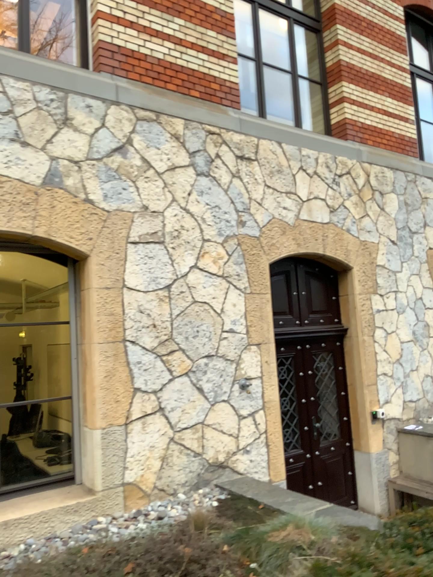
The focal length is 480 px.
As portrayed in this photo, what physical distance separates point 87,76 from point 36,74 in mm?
500

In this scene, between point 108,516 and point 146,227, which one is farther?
point 146,227

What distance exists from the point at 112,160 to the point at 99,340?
1.51 m

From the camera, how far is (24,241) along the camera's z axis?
358cm

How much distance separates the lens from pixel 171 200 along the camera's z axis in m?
4.30

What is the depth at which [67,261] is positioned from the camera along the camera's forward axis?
152 inches

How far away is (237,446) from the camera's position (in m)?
4.39

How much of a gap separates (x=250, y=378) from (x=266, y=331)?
0.51 metres

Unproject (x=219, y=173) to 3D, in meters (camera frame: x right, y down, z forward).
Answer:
(0.03, -1.07, 4.66)

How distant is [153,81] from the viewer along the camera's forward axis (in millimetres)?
4508

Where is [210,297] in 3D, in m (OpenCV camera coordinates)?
(-0.05, 0.14, 4.42)

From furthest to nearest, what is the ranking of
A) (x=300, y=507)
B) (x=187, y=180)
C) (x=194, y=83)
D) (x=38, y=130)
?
(x=194, y=83) → (x=187, y=180) → (x=38, y=130) → (x=300, y=507)

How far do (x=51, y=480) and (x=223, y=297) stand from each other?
6.91ft

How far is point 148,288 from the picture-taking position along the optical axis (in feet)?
13.4

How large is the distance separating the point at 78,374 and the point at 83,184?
5.01 ft

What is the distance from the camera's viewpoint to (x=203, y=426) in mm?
4203

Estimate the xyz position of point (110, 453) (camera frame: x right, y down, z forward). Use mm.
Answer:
(-814, 1325, 3684)

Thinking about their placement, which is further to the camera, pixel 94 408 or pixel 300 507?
pixel 94 408

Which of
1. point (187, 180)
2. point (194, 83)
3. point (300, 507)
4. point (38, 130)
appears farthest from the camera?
point (194, 83)

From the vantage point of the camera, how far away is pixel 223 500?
3748 mm

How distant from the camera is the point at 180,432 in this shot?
13.4ft

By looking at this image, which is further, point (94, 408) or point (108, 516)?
point (94, 408)

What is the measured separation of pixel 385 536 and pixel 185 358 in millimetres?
2933
